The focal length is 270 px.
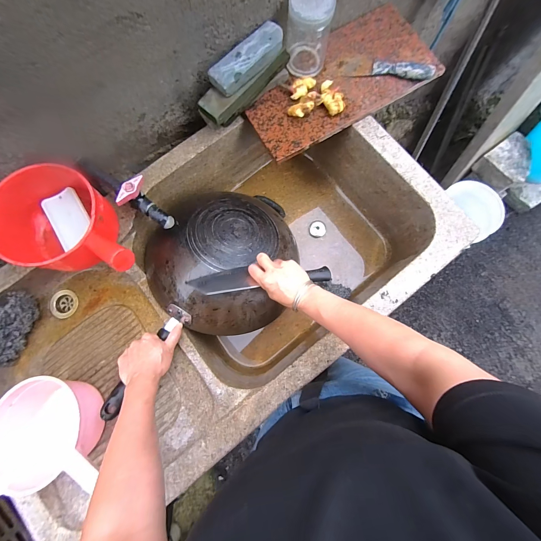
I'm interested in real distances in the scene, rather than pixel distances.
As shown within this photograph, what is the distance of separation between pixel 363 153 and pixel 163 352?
1.955 feet

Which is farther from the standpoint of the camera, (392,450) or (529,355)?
(529,355)

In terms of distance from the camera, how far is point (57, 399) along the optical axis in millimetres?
570

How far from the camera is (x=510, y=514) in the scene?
14.5 cm

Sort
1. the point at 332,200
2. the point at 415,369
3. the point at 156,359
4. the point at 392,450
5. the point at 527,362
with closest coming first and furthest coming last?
the point at 392,450 < the point at 415,369 < the point at 156,359 < the point at 332,200 < the point at 527,362

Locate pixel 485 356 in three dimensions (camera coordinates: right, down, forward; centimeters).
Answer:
(104.7, 41.6, 131.1)

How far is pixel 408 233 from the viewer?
25.81 inches

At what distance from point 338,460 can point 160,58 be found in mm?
604

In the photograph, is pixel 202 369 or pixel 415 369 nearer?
pixel 415 369

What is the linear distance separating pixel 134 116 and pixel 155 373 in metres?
0.475

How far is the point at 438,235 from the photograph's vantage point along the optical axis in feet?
1.807

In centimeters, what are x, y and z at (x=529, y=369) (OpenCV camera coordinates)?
(124.0, 47.7, 129.3)

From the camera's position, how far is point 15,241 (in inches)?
19.53

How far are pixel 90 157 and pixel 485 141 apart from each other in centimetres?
137.3

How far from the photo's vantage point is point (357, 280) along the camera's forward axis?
2.490 feet

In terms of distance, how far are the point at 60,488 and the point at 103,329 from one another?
0.942 feet

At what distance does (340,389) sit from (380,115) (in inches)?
42.63

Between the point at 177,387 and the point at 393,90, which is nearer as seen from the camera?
the point at 177,387

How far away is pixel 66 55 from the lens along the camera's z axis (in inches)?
14.61

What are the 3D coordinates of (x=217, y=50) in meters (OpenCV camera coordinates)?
(-0.099, -0.410, 0.503)

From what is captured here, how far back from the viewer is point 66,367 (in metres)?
0.576

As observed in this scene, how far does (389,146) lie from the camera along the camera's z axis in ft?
1.904

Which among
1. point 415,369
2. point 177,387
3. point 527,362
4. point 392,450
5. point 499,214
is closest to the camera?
point 392,450
